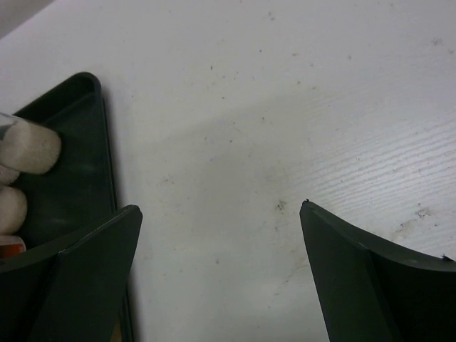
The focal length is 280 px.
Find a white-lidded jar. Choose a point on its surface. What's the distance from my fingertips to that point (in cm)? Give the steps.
Where the fingertips would meet: pixel (219, 209), depth ~ 14.9 cm
White-lidded jar: pixel (30, 146), depth ~ 31.5 cm
Forward = object depth - fingertip depth = 31.5 - 14.9 = 16.6 cm
Right of the fingertips ~ -22.0 cm
Down from the fingertips ~ -5.0 cm
Straight-line distance = sqrt(forward**2 + right**2 + down**2) = sqrt(16.6**2 + (-22.0)**2 + (-5.0)**2) = 28.0 cm
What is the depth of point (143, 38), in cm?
34.2
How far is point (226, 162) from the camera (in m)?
0.255
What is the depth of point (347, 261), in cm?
8.9
